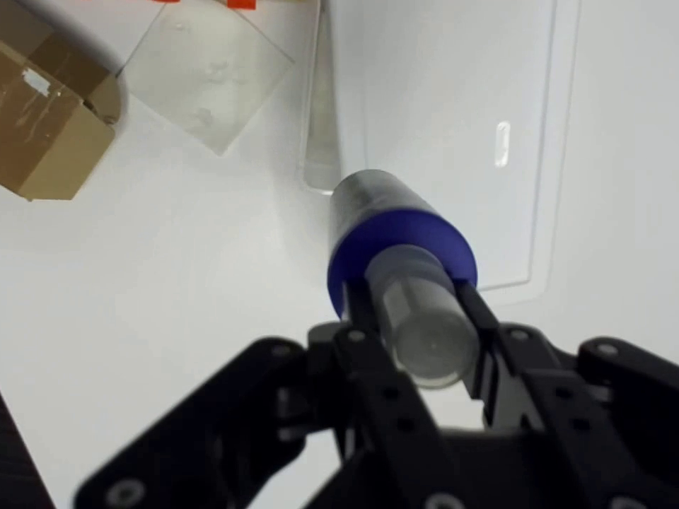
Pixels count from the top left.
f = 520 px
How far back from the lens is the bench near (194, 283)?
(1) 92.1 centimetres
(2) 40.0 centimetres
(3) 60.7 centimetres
3

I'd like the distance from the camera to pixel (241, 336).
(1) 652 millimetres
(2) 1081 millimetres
1

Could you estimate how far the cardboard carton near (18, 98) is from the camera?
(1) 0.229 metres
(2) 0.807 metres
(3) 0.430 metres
3

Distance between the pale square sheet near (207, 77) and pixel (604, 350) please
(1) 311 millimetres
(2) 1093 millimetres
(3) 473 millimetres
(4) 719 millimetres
3

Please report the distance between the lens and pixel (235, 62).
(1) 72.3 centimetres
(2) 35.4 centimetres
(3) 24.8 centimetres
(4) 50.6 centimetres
4

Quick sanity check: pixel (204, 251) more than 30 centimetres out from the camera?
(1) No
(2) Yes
2

